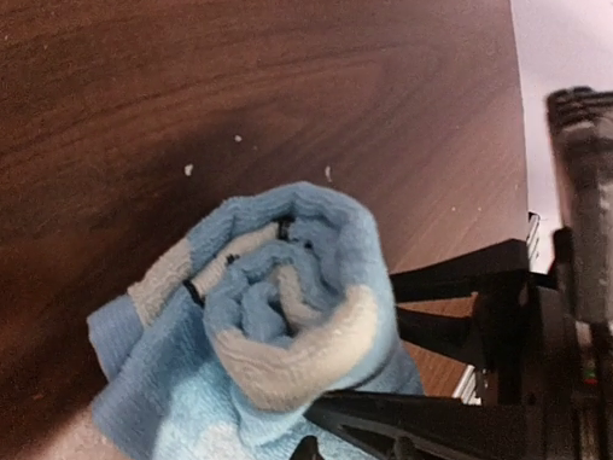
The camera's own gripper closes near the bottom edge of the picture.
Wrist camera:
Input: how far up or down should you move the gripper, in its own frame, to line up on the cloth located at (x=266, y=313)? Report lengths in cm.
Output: up: 2.9cm
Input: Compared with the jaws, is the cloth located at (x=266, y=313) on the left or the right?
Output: left
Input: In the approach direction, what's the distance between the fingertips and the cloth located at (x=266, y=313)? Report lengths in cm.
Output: 2.1cm
